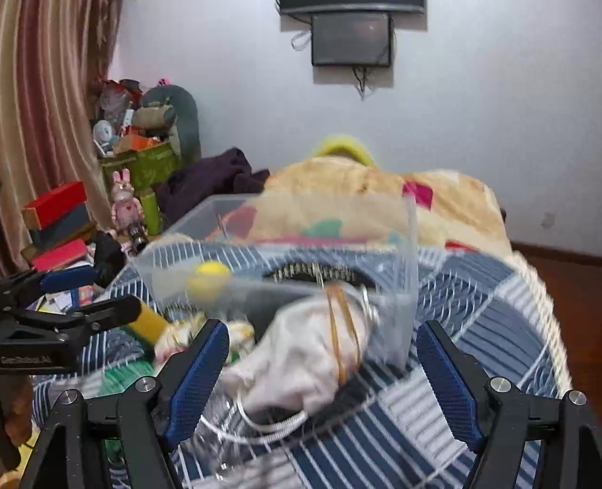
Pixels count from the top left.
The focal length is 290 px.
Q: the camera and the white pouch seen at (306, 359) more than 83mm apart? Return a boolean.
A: True
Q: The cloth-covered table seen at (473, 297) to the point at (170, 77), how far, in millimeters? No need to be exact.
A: 2044mm
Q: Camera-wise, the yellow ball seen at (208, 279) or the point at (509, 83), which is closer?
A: The yellow ball seen at (208, 279)
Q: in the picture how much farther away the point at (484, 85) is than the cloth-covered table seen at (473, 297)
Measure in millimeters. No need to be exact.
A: 873mm
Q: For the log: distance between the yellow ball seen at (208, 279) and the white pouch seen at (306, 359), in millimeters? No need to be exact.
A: 105mm
